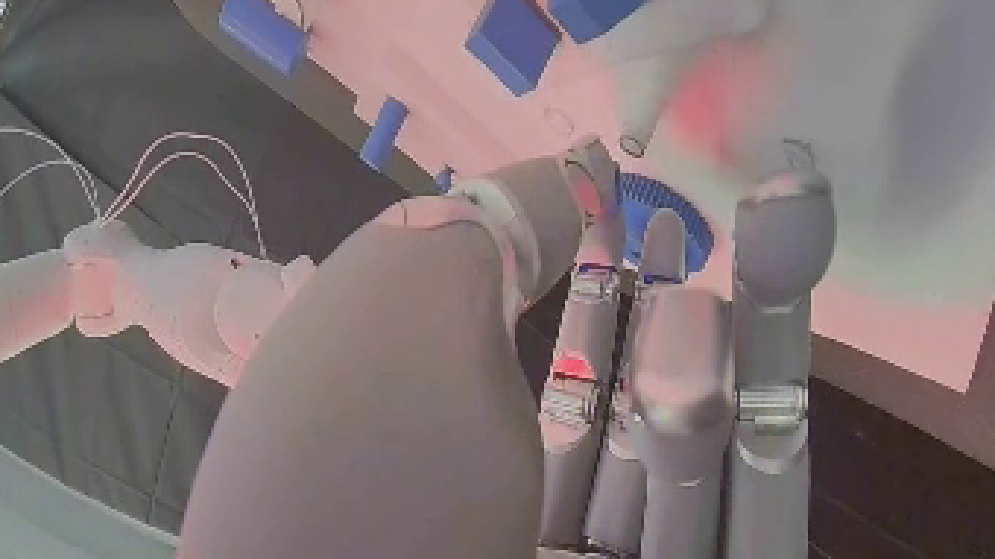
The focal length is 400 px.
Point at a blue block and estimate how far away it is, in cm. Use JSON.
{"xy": [513, 36], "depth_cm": 10.1}
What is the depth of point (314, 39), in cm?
24.9
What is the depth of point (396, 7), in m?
0.156
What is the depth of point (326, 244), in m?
1.085
